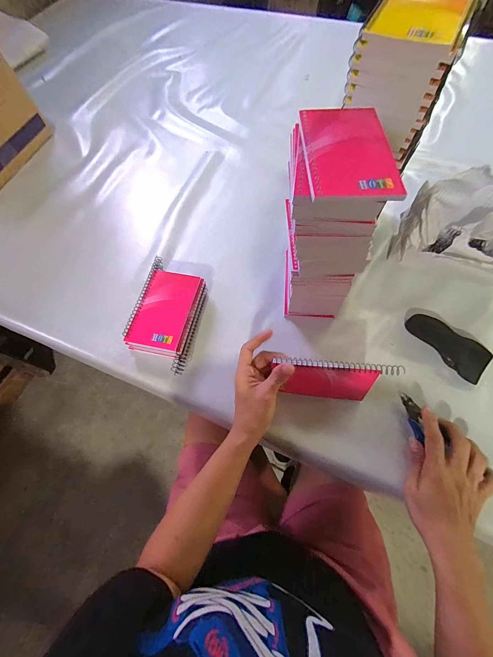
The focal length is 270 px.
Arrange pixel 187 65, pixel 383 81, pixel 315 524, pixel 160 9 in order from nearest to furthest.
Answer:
pixel 383 81, pixel 315 524, pixel 187 65, pixel 160 9

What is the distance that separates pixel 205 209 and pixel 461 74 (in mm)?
797

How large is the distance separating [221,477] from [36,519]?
1.109 meters

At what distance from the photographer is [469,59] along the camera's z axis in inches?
28.55

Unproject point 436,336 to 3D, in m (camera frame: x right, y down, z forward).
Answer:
(0.287, 0.013, 0.409)

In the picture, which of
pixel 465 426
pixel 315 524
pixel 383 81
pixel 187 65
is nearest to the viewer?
pixel 383 81

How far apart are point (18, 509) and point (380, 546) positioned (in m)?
1.208

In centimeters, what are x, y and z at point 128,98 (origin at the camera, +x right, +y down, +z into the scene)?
(-31.2, -61.0, 71.7)

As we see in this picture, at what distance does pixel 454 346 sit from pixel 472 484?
0.185 meters

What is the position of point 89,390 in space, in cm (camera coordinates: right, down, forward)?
(-67.0, 26.6, 115.7)

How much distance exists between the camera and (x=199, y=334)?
0.438 metres

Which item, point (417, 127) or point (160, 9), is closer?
point (417, 127)

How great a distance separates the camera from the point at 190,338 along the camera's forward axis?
42.3 cm

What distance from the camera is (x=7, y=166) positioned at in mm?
580

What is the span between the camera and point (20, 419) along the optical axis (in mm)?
1080

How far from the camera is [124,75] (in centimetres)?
78.0

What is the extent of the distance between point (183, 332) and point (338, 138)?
0.301 meters

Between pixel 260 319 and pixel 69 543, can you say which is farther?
pixel 69 543

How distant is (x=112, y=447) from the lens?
1.074 meters

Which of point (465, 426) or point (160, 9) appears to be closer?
point (465, 426)

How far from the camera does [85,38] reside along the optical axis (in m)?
0.841

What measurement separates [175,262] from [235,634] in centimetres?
47.8

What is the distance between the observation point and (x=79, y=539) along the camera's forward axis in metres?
1.007
